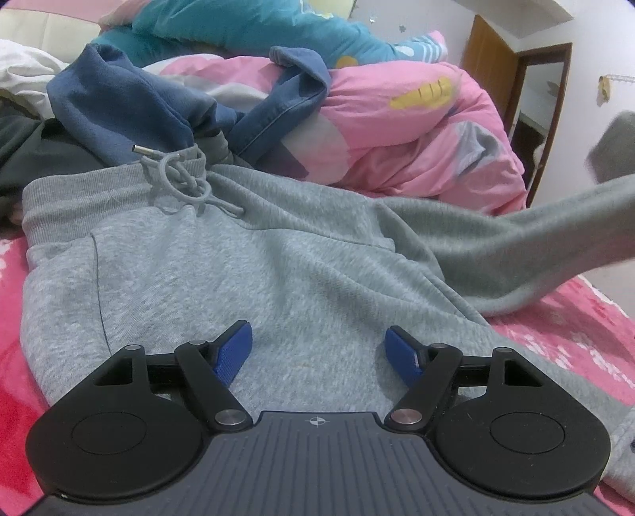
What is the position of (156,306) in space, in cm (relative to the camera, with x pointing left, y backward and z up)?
(8.2, -13.3, -2.5)

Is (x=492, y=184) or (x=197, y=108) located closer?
(x=197, y=108)

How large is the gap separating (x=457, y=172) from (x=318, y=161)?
0.298 metres

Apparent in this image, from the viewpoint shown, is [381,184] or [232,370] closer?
[232,370]

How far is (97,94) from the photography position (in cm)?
16.0

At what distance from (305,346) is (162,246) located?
111 millimetres

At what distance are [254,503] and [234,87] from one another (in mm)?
458

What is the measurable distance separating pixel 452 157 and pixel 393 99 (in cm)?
19.8

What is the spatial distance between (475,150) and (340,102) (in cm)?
31.9

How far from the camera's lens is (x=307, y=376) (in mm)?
122

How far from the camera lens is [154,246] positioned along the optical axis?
0.167 m

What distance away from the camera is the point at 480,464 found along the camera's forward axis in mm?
41

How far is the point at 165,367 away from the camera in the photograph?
0.274 feet

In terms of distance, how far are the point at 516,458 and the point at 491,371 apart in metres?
0.041

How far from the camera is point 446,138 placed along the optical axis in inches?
21.82

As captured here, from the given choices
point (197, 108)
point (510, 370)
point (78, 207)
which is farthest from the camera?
point (197, 108)

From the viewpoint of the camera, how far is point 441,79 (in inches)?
19.47

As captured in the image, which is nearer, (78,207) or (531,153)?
(78,207)

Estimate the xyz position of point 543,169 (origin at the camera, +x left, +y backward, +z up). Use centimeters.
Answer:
(-190.7, -186.5, 74.1)

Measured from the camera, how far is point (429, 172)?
549mm

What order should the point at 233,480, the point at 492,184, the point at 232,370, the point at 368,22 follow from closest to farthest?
the point at 233,480 < the point at 232,370 < the point at 492,184 < the point at 368,22

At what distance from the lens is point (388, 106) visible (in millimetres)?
419

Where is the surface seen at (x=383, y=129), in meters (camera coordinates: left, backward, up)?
(-0.108, -0.443, 0.210)
